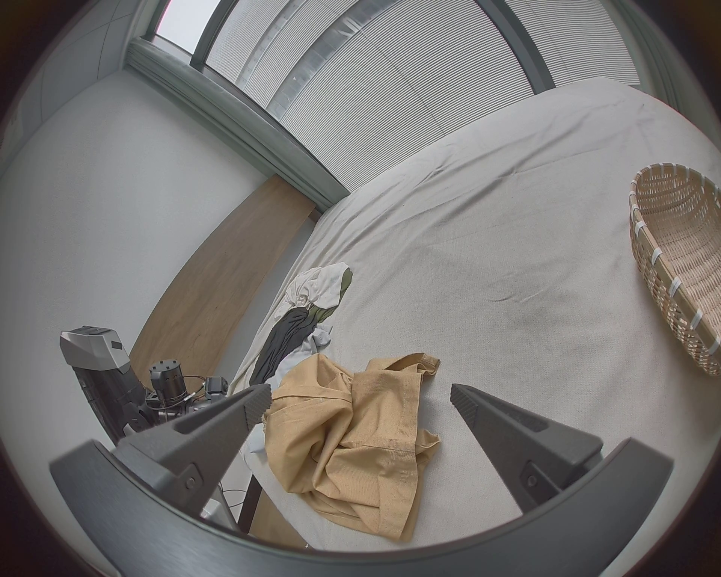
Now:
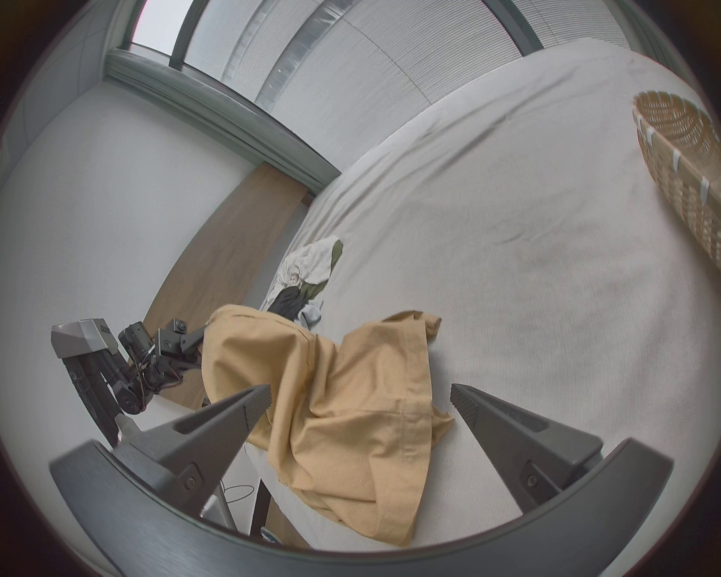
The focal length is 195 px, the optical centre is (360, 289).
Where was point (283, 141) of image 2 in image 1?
[296, 157]
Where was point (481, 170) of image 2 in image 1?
[485, 225]
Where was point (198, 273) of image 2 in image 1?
[204, 280]
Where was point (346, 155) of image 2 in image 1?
[355, 174]
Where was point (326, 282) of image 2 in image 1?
[335, 308]
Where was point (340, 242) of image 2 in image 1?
[350, 271]
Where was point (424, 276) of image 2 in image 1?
[428, 320]
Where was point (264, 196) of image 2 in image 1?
[273, 209]
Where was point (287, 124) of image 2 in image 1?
[301, 139]
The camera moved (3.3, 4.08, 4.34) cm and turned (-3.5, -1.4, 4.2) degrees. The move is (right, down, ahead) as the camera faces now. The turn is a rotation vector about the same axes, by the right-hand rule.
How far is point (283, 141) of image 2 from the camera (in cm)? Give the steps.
Match in image 1: (296, 157)
Lens distortion: too large to triangulate
Estimated depth: about 98.9 cm
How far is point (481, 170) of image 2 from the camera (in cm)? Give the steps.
Match in image 1: (485, 225)
Lens distortion: too large to triangulate
Estimated depth: about 25.9 cm
